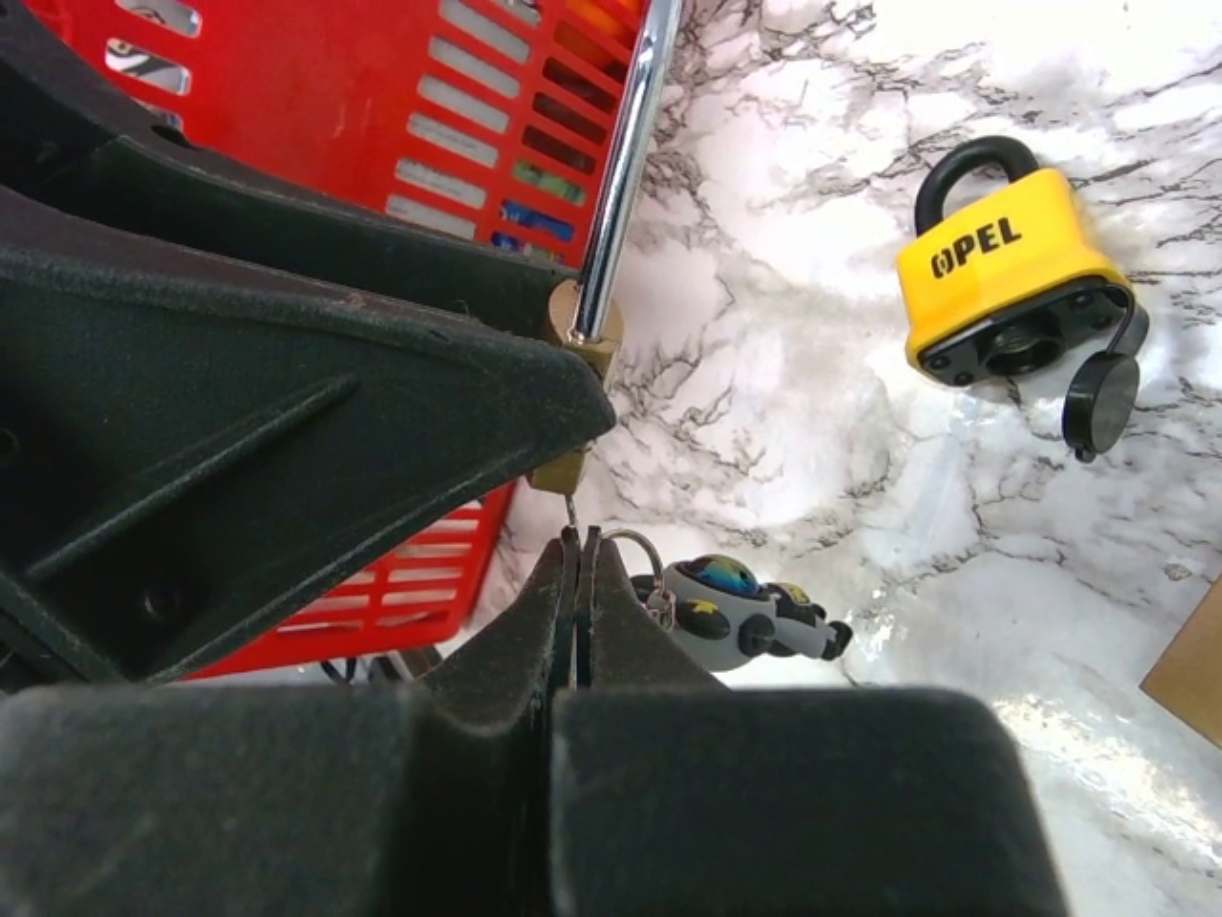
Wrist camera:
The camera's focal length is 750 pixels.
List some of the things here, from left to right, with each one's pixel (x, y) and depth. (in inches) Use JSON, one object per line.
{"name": "red plastic basket", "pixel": [485, 121], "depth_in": 12.4}
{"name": "yellow padlock", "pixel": [1005, 285], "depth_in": 6.9}

